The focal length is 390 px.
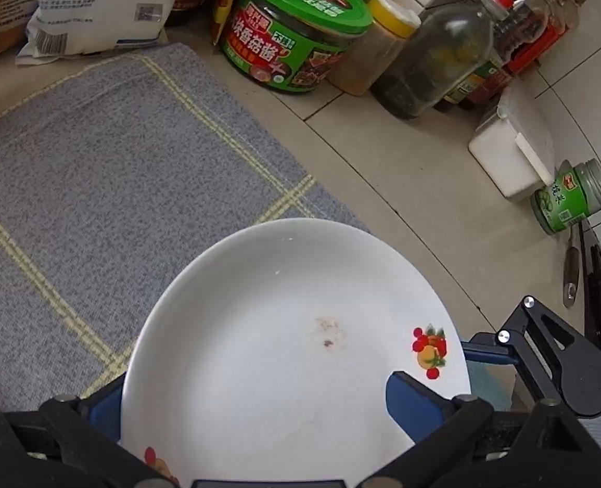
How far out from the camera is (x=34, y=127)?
17.7 cm

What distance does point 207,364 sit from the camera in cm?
14.1

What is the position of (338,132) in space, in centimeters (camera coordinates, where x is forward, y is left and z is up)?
(31.1, -3.2, 9.2)

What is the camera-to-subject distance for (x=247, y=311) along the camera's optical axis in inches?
6.18

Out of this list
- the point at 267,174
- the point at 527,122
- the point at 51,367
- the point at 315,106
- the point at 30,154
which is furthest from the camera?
the point at 527,122

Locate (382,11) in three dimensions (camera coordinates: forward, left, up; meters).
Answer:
(0.280, -0.072, 0.196)

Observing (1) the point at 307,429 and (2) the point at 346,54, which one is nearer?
(1) the point at 307,429

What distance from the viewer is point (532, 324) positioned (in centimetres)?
19.6

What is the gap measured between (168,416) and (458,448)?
9.6cm

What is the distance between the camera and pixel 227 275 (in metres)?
0.145

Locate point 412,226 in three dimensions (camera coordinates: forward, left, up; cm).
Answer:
(30.8, -9.2, 1.5)

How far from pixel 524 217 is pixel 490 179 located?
0.262 feet

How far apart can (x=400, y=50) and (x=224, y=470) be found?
13.51 inches

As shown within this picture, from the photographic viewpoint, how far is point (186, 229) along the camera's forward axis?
0.659 ft

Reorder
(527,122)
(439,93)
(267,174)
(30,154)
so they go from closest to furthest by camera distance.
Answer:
(30,154) < (267,174) < (439,93) < (527,122)

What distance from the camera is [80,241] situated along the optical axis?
0.551 feet

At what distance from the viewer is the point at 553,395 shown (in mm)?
170

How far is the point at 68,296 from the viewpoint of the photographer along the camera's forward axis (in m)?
0.154

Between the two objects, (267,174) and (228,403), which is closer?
(228,403)

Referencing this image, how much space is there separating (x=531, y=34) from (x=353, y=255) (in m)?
0.376

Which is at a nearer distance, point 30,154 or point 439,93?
point 30,154

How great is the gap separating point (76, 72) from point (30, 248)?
130 millimetres

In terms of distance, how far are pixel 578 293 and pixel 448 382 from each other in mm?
474
